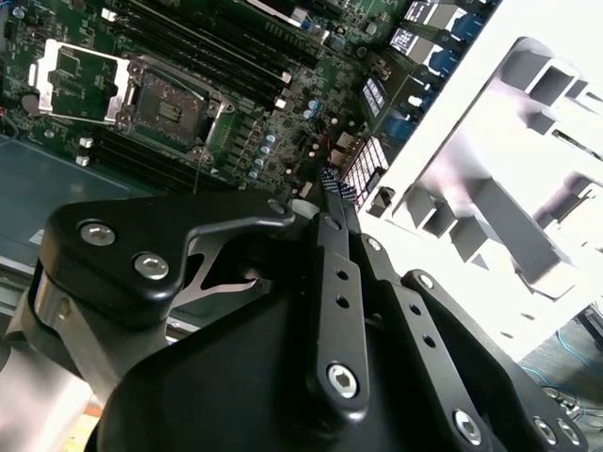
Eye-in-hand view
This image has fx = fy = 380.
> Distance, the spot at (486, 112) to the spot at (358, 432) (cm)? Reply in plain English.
Taking depth into account, the spot at (486, 112) and the spot at (358, 432) are 35.4 cm apart.
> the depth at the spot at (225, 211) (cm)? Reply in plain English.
The spot at (225, 211) sits 9.9 cm from the camera.
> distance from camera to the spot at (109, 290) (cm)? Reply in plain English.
The distance between the lens and the spot at (109, 290) is 6.7 cm.
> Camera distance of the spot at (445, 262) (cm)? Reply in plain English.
The spot at (445, 262) lies at roughly 44.2 cm from the camera.
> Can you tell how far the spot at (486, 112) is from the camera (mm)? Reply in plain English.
In this image, the depth of the spot at (486, 112) is roughly 345 mm.
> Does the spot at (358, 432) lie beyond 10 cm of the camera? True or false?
False
